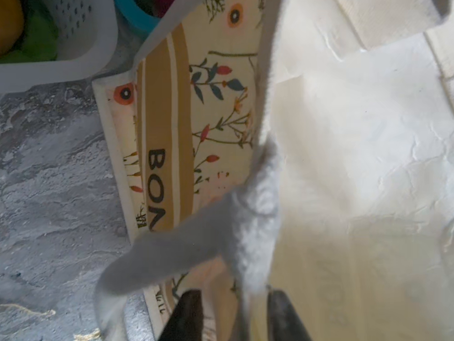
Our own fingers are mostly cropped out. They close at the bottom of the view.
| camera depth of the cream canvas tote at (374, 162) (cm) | 25.0 |
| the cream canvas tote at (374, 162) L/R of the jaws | right |
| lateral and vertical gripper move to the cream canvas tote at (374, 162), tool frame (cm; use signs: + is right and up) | (11.5, -4.3) |
